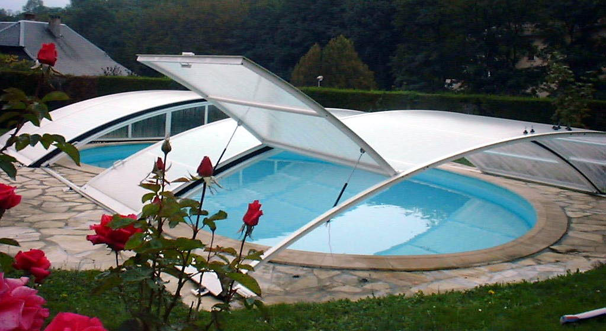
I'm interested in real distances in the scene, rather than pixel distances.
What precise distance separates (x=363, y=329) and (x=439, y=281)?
1837 millimetres

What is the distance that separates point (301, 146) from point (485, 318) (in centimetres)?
351

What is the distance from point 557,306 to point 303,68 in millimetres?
19359

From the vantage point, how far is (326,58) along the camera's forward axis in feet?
74.3

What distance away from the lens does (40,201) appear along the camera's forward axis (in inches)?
312

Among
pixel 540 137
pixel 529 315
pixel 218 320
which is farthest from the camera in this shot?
pixel 540 137

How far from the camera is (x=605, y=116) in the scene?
14.0 metres

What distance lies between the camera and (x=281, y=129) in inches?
272

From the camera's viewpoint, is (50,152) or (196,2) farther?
(196,2)

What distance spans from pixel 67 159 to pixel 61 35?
921 inches

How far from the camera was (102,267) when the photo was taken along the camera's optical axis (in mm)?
5277

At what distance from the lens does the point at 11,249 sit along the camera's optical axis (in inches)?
218

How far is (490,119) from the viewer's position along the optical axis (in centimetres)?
912

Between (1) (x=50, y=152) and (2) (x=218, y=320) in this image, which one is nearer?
(2) (x=218, y=320)

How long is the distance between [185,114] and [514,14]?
56.9ft

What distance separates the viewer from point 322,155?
21.8 ft

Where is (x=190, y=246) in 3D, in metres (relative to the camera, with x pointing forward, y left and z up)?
(1.78, 0.34, -0.25)

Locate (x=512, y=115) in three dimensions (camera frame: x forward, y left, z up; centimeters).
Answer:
(1603, -577, 138)

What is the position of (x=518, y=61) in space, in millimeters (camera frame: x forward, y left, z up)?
(25594, -9477, 4608)

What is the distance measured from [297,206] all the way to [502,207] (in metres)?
3.47

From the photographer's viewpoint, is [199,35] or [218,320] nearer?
[218,320]

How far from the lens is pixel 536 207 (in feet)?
27.8

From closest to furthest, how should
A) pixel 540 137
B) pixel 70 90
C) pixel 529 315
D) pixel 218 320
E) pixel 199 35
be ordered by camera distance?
1. pixel 218 320
2. pixel 529 315
3. pixel 540 137
4. pixel 70 90
5. pixel 199 35
